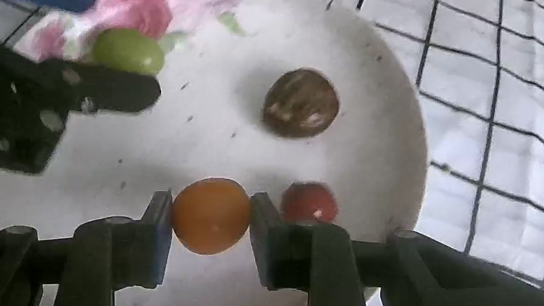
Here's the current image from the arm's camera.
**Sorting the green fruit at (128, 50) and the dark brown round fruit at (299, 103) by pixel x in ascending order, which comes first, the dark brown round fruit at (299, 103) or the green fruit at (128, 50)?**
the green fruit

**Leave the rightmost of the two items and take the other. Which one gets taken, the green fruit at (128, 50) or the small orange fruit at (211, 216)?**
the green fruit

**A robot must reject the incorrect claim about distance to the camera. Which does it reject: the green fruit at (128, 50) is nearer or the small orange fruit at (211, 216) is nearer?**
the green fruit is nearer

